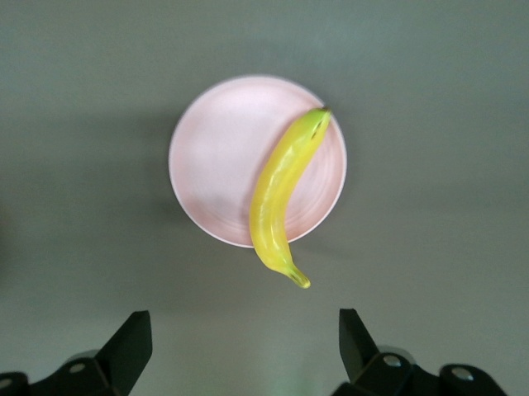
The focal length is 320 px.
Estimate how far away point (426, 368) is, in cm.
50.0
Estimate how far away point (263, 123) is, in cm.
35.9
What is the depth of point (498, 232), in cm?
41.8
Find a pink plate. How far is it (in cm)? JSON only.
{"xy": [226, 135], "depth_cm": 36.2}
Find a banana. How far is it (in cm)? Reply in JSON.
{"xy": [293, 154], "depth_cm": 33.6}
